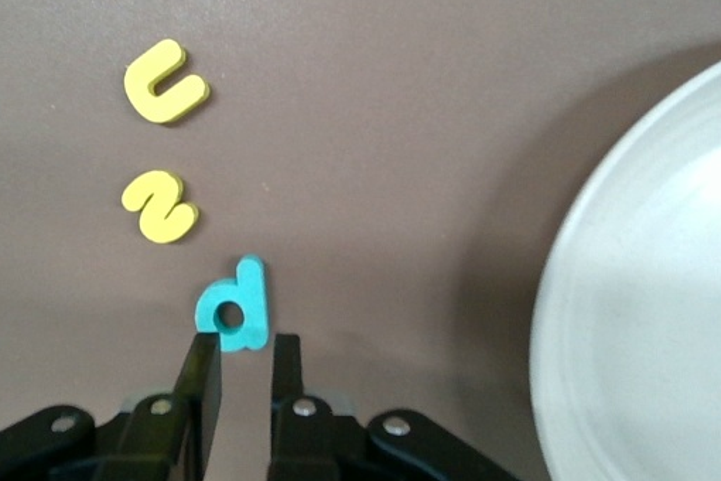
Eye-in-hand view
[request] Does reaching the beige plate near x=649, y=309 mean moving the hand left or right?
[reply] I'd say right.
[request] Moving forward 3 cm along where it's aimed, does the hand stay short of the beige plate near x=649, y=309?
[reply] no
